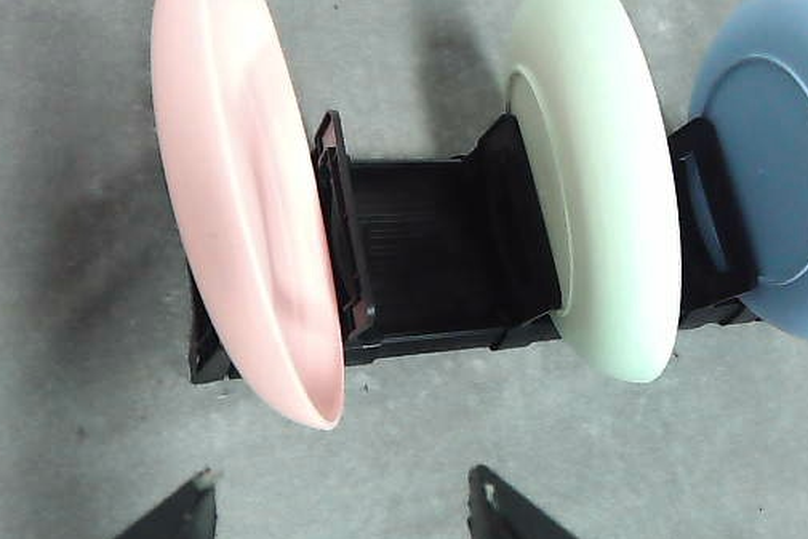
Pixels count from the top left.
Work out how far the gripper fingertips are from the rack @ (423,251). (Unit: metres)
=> About 0.310m
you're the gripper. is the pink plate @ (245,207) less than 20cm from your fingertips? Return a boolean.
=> True
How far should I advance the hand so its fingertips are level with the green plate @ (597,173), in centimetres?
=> About 17.8cm
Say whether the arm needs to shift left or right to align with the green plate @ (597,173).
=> Right
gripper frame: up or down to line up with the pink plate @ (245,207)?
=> Up
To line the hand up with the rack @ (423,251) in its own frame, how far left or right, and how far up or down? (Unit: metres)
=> Right 0.044m, down 0.041m
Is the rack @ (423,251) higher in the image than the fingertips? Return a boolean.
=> True
